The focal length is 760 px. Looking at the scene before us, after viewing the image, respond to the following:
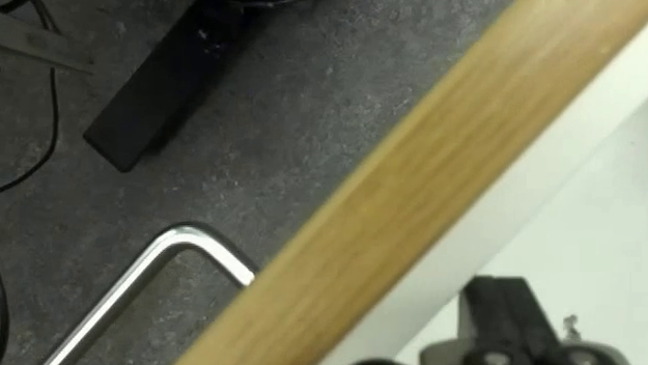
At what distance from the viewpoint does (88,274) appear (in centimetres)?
101.9

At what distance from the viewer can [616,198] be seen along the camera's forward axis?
24.5 cm

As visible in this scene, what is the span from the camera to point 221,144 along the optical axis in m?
1.004

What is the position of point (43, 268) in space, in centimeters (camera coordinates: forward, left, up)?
(102.6, 37.5, -11.5)

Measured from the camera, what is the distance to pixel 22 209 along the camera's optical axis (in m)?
1.029

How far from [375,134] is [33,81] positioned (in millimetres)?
457

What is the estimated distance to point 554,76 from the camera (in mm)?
140

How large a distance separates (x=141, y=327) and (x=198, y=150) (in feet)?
0.809

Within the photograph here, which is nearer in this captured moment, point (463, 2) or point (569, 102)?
point (569, 102)

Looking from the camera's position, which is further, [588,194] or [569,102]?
[588,194]

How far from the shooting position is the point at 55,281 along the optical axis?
102.3 cm

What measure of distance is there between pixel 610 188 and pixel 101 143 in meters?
0.794

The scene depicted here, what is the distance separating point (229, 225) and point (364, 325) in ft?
2.844

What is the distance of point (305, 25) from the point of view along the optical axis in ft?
3.261

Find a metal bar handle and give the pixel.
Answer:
[66, 355]

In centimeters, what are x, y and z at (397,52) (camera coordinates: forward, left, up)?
(98.2, -9.4, 16.5)

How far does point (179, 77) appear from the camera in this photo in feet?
3.088

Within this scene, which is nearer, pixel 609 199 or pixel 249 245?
pixel 609 199
